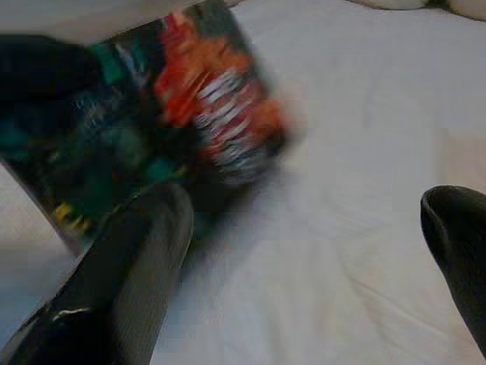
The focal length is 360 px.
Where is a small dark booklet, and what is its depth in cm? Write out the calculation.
Location: (184, 109)
Edges: (101, 65), (219, 217)
Size in pixels = sqrt((219 - 101)^2 + (217 - 65)^2) = 192 px
Actual size ≈ 12.6 cm
Depth = focal length * actual size / size in pixels = 360 * 12.6 / 192 = 23.6 cm
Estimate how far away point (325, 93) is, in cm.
51.7
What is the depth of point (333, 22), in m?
0.81
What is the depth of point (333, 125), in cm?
44.5
